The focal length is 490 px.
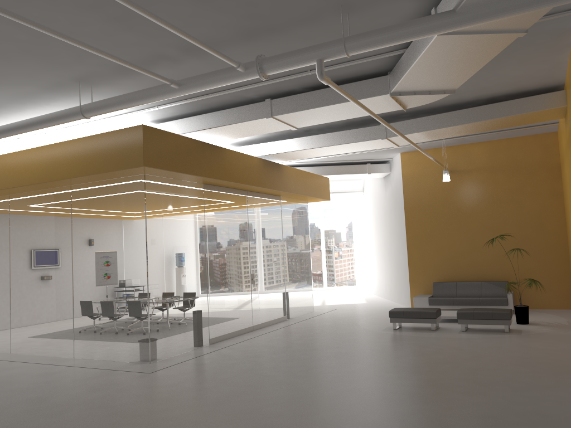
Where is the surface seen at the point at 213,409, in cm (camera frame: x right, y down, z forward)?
(-83, 228, 576)

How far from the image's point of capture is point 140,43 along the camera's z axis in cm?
622

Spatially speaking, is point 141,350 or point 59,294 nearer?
point 141,350

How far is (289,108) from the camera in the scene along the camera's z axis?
8.30 metres

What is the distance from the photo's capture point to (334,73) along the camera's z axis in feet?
25.1

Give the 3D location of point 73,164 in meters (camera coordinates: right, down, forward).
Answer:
(-3.76, -0.88, 8.77)

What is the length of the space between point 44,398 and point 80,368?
5.85 feet

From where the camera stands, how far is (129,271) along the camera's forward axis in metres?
8.75

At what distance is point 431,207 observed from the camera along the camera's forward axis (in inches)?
550

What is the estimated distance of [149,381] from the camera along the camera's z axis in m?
7.25

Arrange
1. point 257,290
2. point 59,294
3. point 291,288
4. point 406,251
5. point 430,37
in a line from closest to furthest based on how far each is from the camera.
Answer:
point 430,37 < point 59,294 < point 257,290 < point 291,288 < point 406,251

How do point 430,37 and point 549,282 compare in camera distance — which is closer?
point 430,37

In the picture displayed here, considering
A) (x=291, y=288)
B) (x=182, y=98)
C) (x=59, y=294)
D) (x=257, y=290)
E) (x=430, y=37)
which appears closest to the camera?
(x=430, y=37)

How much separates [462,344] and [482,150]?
652 centimetres

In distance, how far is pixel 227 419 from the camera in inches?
213

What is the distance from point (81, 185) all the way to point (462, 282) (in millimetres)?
9656

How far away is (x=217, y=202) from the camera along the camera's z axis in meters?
10.6

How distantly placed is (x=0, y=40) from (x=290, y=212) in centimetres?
876

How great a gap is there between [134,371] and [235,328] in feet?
10.5

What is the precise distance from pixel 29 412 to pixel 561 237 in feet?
39.7

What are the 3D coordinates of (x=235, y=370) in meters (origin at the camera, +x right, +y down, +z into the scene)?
(-0.78, 2.42, 7.63)

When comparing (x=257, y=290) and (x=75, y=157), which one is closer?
(x=75, y=157)

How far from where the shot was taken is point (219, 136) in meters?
9.66
